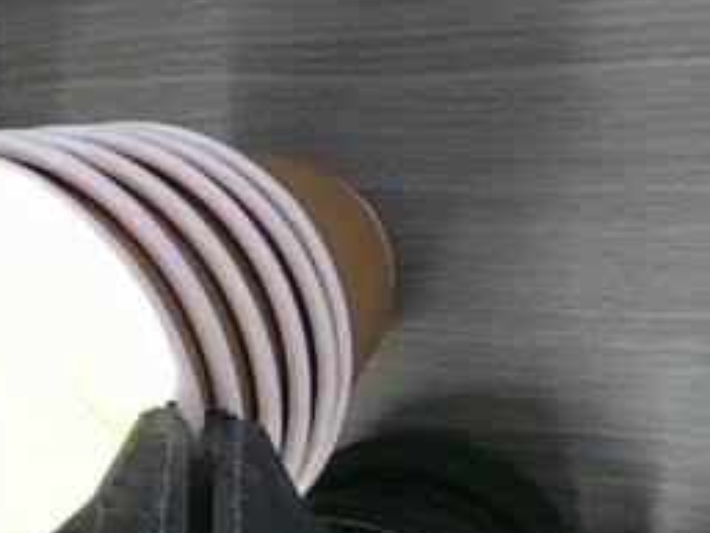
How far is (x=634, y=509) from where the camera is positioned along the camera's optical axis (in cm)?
29.3

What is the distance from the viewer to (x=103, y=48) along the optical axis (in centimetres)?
33.2

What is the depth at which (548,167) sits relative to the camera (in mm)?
288

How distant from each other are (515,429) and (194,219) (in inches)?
6.58

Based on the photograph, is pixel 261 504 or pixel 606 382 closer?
pixel 261 504

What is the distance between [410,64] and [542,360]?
8.7cm

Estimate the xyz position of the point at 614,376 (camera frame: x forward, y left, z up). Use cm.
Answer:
(29.0, -6.7, -2.9)

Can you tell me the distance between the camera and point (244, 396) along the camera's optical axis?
0.514 feet

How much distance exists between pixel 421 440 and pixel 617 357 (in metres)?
0.055

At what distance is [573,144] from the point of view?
285mm

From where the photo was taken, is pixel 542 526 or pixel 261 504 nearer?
pixel 261 504

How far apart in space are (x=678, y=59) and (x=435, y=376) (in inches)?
4.10

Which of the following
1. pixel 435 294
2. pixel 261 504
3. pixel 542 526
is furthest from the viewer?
pixel 435 294

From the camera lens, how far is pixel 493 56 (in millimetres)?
289

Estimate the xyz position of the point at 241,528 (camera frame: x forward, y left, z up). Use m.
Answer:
(0.097, 0.010, -0.024)

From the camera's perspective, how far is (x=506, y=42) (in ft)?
0.944

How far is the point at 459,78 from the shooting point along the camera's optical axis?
29.4 centimetres

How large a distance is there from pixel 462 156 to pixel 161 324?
17.2 centimetres

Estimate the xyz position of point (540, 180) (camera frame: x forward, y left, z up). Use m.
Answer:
(0.290, -0.047, 0.022)

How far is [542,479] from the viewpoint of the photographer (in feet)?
0.988

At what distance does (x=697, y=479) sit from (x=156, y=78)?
19.0 centimetres

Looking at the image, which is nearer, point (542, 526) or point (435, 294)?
point (542, 526)

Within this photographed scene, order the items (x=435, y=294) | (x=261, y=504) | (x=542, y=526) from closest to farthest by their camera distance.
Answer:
(x=261, y=504)
(x=542, y=526)
(x=435, y=294)
